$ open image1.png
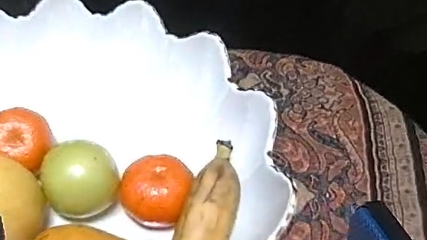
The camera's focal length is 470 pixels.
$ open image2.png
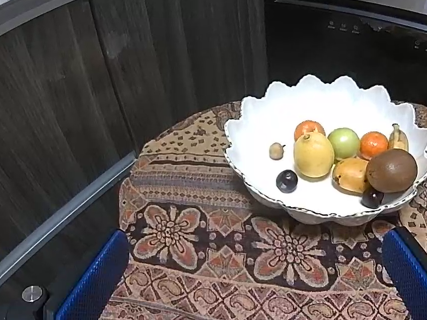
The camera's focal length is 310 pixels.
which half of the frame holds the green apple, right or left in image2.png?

right

